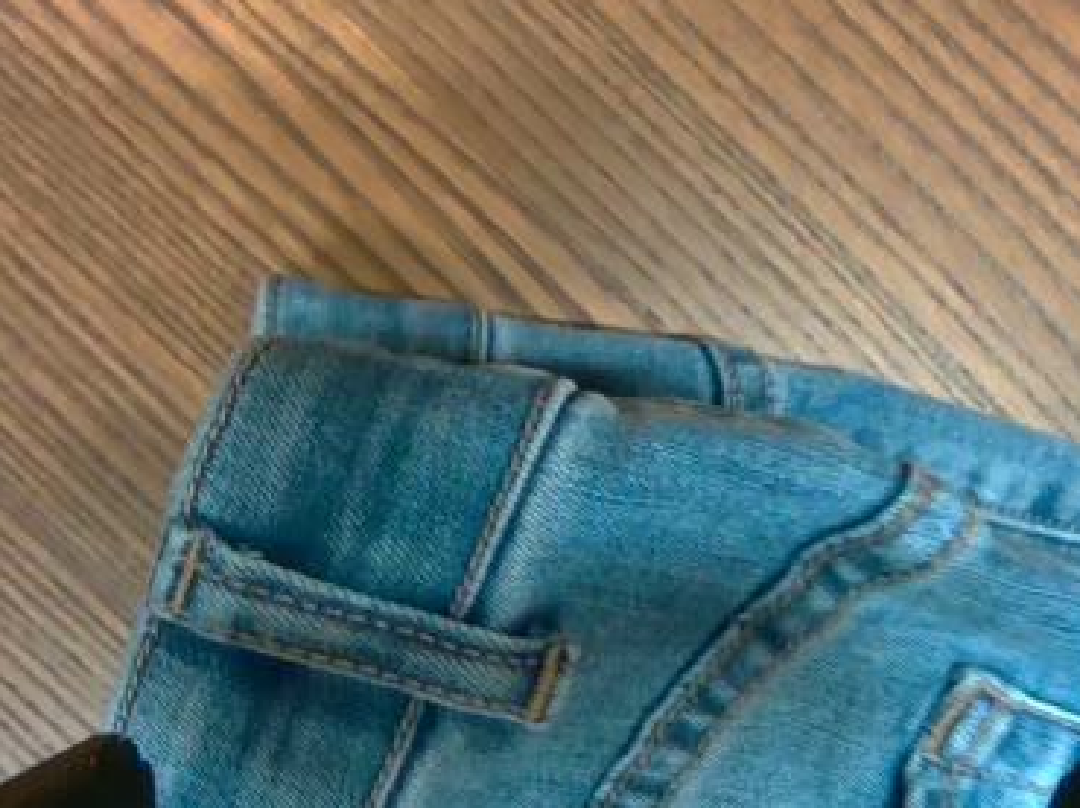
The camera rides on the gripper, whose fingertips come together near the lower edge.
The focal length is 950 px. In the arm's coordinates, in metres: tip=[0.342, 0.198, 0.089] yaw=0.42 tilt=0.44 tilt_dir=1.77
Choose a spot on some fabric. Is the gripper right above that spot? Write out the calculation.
Fabric: pixel (652, 631)
Where the gripper would land: (557, 626)
Gap right in the picture ≈ 0.018 m
Gap up in the picture ≈ -0.001 m
Picture right, in the arm's axes = (cos(yaw), sin(yaw)) = (cos(0.42), sin(0.42)) = (0.913, 0.408)
Picture up, in the arm's axes = (-sin(yaw), cos(yaw)) = (-0.408, 0.913)
Move = gap right * picture right + gap up * picture up = 0.018 * (0.913, 0.408) + (-0.001) * (-0.408, 0.913) = (0.017, 0.006) m
New position = tip + move = (0.342, 0.198) + (0.017, 0.006) = (0.359, 0.204) m
Distance to move = sqrt(0.017^2 + 0.006^2) = 0.018 m
Lined up (within 0.02 m)? 0.018 < 0.02, so yes
